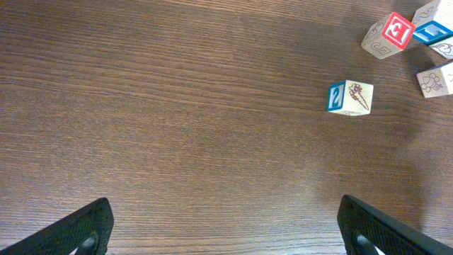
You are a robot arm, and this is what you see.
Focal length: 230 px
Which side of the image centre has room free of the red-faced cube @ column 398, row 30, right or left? Left
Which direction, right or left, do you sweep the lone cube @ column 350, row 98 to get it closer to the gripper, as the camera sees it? Left
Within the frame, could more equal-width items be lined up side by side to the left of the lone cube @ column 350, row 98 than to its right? Yes
